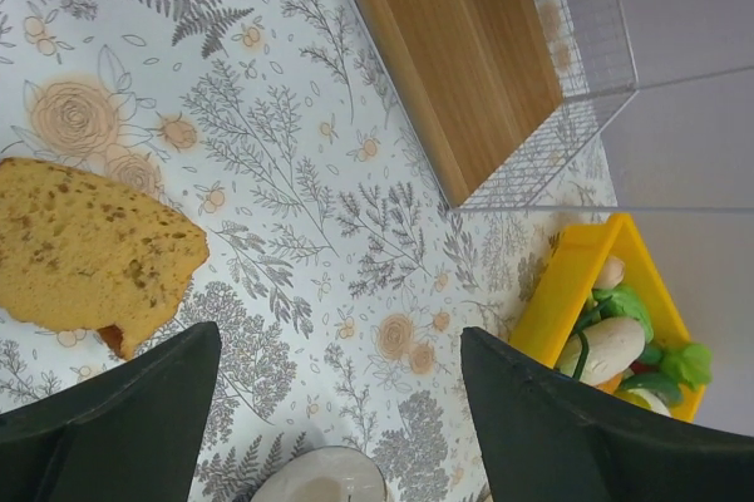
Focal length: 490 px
how far left-right is the bread slice relative to the hand
Give it in centimeters. Answer in JSON. Use signs: + is left. Answer: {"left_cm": 13.9}
Given the gripper's current pointing direction, how far ahead of the fingertips is the bread slice in centimeters? Answer in JSON. Answer: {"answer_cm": 9.0}
